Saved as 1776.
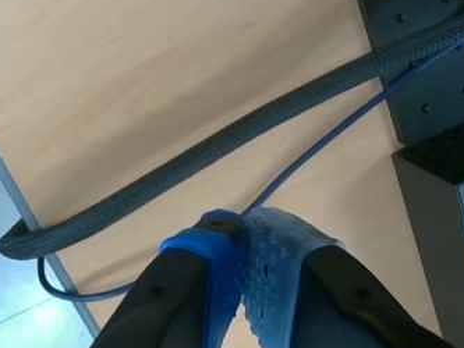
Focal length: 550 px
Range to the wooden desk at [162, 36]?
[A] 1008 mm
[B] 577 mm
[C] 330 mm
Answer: [C]
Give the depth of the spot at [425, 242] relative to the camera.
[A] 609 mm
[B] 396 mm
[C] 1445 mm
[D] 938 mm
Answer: [B]
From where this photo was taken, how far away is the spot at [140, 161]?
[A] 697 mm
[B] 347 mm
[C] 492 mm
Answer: [B]
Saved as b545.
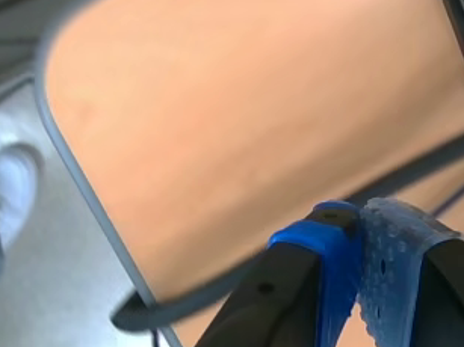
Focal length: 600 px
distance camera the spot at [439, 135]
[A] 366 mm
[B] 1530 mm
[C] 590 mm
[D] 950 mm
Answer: [A]
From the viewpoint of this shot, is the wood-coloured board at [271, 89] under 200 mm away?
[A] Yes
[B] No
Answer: [B]
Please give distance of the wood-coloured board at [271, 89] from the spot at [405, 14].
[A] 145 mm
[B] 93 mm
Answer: [B]
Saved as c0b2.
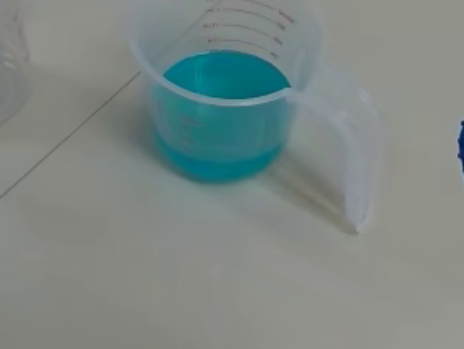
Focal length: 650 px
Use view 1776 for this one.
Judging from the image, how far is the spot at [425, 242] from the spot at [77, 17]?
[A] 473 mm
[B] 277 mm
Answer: [B]
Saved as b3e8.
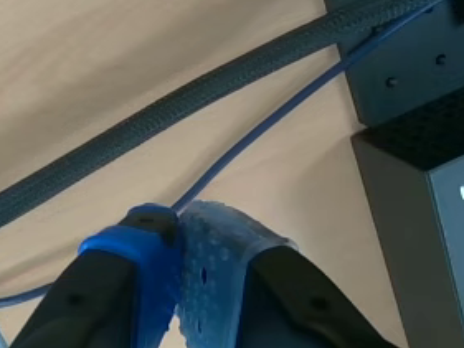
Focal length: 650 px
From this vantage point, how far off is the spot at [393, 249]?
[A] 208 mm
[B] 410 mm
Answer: [B]
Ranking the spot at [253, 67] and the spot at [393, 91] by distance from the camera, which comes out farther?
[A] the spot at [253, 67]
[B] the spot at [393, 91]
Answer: [B]
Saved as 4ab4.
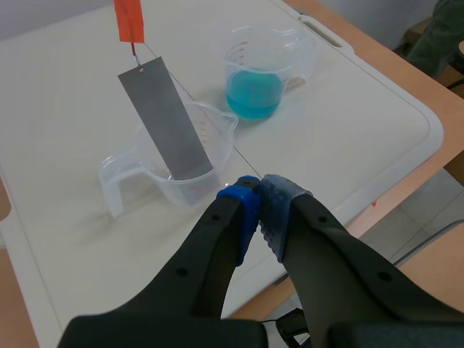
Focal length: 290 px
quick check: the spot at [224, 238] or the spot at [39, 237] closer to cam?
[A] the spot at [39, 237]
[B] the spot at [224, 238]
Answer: [B]
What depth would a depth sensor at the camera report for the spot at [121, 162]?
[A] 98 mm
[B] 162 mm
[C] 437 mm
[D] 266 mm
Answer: [D]
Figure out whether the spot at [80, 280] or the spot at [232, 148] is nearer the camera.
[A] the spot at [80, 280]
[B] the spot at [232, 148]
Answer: [A]
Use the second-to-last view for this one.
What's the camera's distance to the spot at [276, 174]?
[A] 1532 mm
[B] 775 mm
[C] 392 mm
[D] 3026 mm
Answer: [C]
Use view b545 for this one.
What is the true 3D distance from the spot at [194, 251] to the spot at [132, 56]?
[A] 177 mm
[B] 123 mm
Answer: [B]
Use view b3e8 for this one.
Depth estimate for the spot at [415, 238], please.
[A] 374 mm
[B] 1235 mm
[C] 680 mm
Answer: [A]
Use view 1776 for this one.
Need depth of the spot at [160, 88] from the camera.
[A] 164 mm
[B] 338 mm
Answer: [B]
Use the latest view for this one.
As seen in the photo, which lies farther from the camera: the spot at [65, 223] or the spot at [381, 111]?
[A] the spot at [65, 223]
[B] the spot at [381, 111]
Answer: [B]
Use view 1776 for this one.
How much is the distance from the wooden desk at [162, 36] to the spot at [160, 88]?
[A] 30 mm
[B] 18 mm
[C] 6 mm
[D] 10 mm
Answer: [A]
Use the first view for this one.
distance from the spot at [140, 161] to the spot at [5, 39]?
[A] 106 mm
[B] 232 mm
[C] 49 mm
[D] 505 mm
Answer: [A]
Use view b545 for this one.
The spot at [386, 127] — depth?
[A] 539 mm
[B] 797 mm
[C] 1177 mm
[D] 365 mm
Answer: [D]
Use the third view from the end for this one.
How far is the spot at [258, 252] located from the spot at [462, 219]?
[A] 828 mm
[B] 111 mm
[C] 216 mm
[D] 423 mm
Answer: [B]
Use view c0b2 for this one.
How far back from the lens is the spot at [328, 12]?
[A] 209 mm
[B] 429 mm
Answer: [B]
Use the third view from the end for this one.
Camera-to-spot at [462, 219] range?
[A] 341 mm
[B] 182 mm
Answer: [A]
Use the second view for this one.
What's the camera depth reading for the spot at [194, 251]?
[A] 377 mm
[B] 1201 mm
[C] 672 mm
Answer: [A]
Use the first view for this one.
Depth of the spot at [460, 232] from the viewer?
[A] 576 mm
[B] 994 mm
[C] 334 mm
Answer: [C]
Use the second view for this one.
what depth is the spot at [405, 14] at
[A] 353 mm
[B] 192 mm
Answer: [A]
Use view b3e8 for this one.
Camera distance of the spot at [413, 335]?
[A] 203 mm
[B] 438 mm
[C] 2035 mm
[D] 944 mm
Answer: [B]
